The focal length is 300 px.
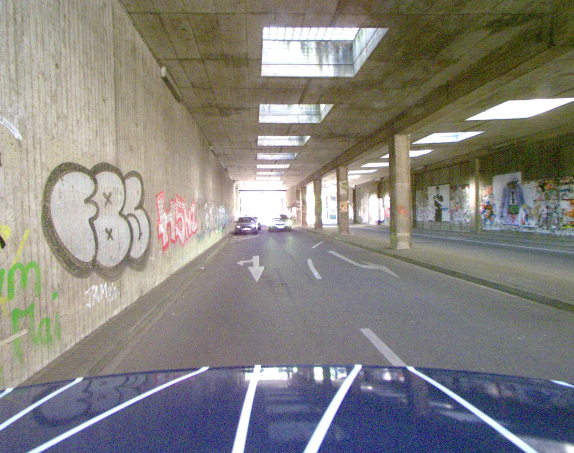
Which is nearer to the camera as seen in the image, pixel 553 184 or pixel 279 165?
pixel 553 184

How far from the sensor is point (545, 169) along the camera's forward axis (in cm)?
1485

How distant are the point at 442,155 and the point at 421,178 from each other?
6229 mm

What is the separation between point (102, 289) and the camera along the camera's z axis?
3.85 meters

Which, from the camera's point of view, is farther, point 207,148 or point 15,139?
point 207,148

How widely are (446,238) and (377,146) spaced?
9031mm

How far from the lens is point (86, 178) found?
3.53 metres

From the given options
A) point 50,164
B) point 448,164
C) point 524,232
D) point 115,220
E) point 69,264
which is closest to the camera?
point 50,164

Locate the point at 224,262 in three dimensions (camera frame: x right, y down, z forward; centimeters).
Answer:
(-228, 126, 1028)

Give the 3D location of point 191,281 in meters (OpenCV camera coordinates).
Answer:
(-2.50, 1.41, 7.40)

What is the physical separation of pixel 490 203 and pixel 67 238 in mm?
20510

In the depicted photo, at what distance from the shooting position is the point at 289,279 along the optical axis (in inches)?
300

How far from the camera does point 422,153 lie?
18.9 m

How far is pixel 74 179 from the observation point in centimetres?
327

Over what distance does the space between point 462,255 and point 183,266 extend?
953 centimetres

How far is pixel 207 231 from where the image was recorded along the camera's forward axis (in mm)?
12865

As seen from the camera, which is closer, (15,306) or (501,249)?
(15,306)

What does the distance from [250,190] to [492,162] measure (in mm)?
32112

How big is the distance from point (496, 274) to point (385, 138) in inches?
244

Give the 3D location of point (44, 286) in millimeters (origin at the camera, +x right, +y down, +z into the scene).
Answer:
(-2451, 607, 2769)

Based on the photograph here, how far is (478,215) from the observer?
62.0ft

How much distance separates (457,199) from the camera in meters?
20.9

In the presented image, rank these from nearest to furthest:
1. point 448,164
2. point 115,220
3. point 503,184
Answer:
point 115,220 → point 503,184 → point 448,164
